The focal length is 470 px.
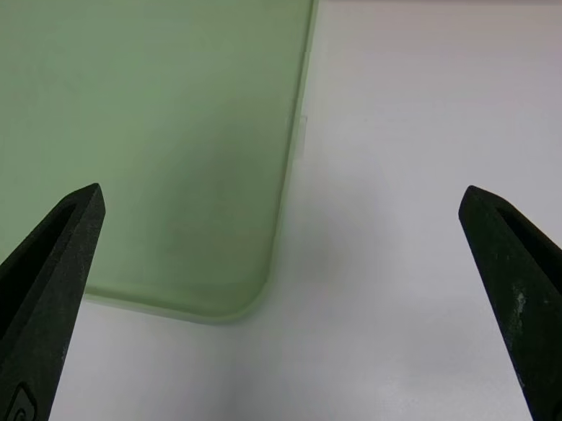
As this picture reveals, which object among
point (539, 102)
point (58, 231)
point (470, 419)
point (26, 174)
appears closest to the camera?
point (58, 231)

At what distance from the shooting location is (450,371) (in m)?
0.259

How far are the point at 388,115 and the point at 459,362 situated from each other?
150 millimetres

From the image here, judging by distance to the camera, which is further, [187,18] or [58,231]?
[187,18]

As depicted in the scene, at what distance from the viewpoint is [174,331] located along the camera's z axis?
281mm

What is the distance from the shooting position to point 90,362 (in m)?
0.282

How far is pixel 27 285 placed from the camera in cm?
8.4

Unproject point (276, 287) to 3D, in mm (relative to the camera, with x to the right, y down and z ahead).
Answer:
(-3, 46, 281)

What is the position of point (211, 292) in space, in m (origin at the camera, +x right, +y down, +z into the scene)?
(-0.043, 0.050, 0.284)

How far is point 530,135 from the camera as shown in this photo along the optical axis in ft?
0.945

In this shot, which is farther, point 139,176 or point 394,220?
point 139,176

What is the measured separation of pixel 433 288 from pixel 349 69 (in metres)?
0.148

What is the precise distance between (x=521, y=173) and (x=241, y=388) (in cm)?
20.4

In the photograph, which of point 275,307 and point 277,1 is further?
point 277,1

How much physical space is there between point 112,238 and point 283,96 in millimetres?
146

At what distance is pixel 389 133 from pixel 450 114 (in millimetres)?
38

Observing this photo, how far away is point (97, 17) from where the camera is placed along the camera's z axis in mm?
346

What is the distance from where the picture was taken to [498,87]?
0.978ft

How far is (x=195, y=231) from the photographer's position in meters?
0.295

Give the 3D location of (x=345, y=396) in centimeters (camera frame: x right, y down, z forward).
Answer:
(3.5, 10.3, 26.1)

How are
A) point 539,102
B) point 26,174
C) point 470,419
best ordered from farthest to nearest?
1. point 26,174
2. point 539,102
3. point 470,419

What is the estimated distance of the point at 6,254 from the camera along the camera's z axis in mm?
306

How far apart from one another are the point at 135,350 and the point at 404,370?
0.519 ft
